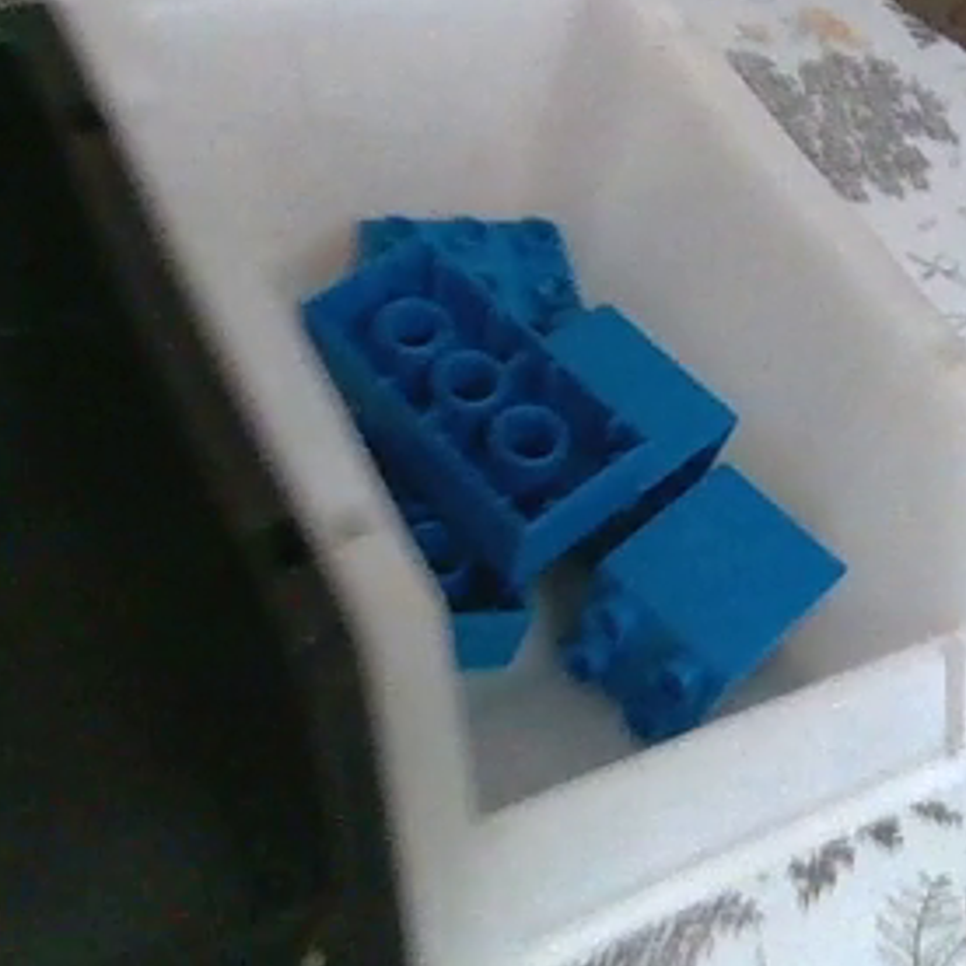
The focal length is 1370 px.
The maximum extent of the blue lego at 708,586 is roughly 4.8 cm.
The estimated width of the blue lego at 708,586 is 3.2 cm.
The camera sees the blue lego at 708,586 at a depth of 24.8 cm.
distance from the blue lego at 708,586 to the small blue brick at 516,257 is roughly 9.6 cm
